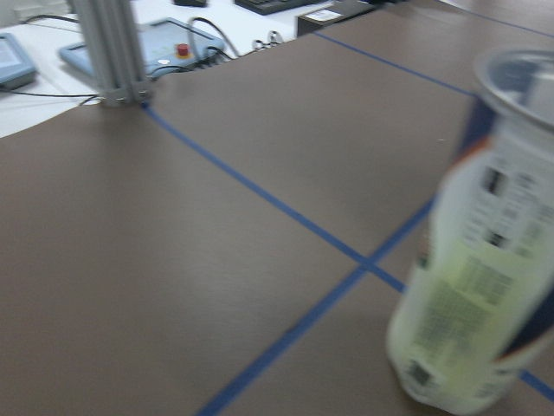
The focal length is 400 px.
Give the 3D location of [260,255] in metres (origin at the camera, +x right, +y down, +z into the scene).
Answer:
(-0.014, 0.041, 0.357)

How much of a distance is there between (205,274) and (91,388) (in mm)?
115

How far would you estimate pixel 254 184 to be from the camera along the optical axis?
428mm

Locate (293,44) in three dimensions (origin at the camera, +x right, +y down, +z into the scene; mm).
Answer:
(30, -297, 723)

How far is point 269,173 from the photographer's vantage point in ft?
1.455

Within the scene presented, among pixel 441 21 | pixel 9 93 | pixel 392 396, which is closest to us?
pixel 392 396

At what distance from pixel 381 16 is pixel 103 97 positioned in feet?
2.068

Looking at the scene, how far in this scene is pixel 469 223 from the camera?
0.170m

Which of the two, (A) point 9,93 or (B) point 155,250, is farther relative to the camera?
(A) point 9,93

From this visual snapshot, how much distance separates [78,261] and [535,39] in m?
0.934

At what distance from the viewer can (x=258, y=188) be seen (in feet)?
1.391

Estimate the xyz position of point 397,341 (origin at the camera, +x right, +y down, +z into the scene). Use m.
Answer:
(0.076, 0.082, 0.252)

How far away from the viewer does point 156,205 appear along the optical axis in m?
0.395

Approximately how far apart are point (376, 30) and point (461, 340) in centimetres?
73.7

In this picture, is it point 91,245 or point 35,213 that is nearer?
point 91,245

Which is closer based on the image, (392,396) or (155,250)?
(392,396)

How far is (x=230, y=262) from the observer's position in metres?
0.349

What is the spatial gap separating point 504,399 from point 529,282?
0.154m

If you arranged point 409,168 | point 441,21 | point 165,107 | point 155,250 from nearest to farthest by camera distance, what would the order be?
point 155,250
point 409,168
point 165,107
point 441,21

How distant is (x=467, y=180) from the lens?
16.3 cm

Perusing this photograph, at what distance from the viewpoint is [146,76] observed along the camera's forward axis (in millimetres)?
542

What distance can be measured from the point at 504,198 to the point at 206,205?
292 mm

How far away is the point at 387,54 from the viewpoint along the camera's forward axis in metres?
0.714
